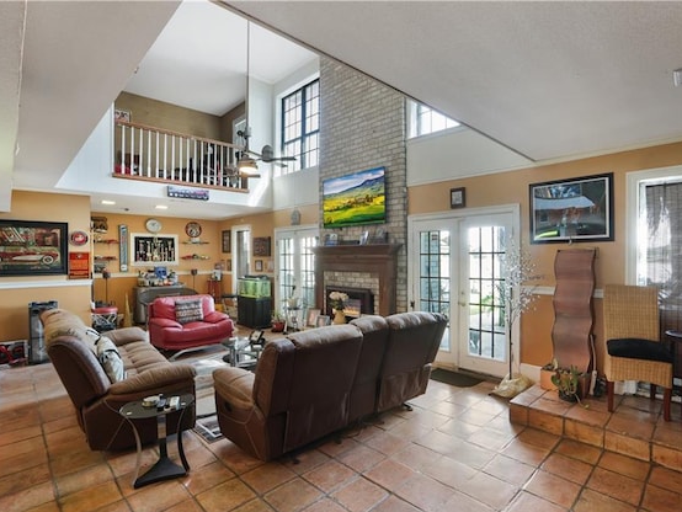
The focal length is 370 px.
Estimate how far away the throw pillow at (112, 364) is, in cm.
298.0
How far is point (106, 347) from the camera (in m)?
3.201
